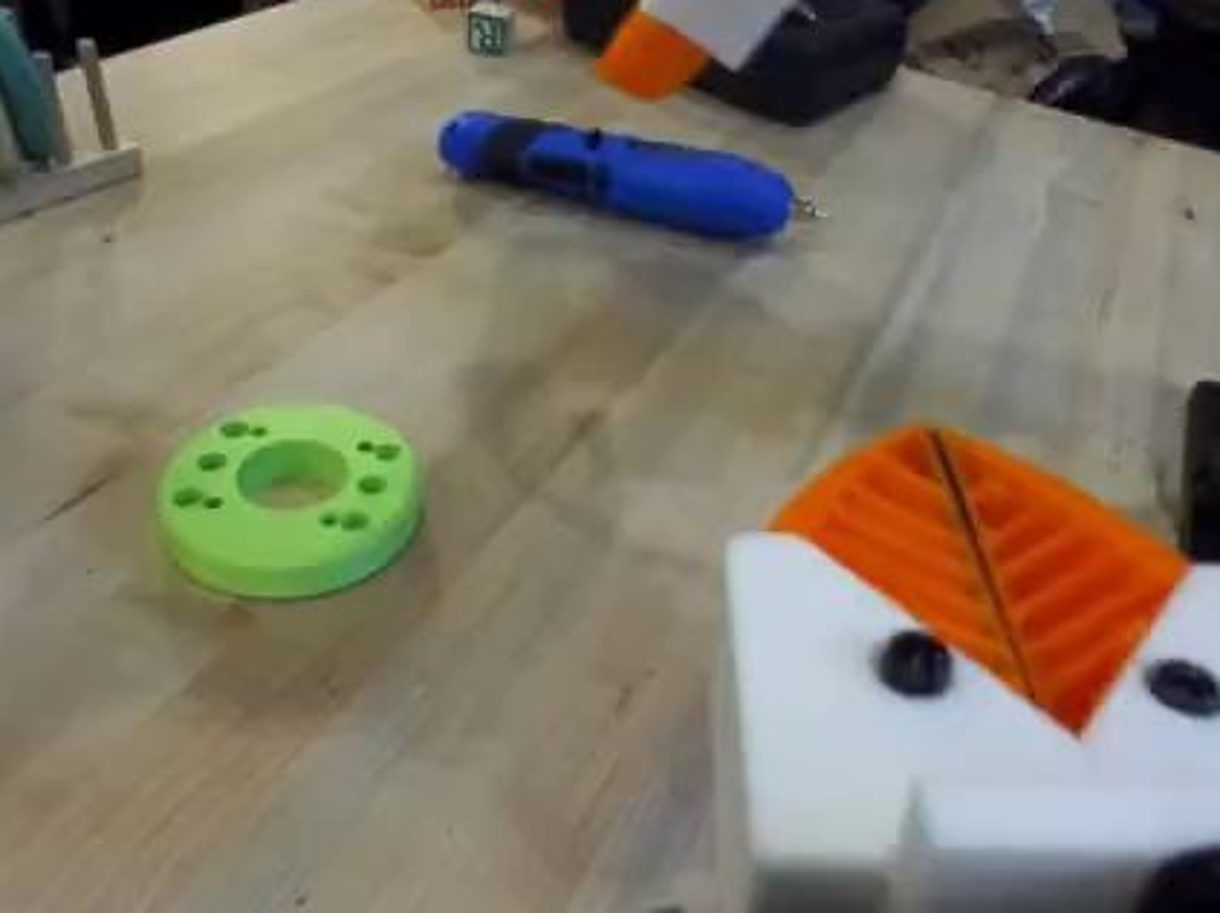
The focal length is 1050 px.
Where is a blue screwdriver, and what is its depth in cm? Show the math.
Location: (683, 189)
Opposite edges: (439, 139), (816, 214)
Size in the image = sqrt((816 - 439)**2 + (214 - 139)**2) = 384 px
Real size ~ 23.2 cm
Depth = focal length * real size / size in the image = 1050 * 23.2 / 384 = 63.4 cm
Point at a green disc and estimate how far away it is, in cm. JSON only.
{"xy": [293, 495], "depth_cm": 39.0}
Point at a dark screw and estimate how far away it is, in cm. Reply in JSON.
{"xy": [915, 657], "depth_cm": 11.0}
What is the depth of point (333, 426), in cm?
40.1
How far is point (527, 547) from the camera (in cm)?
39.1
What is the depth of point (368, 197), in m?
0.592
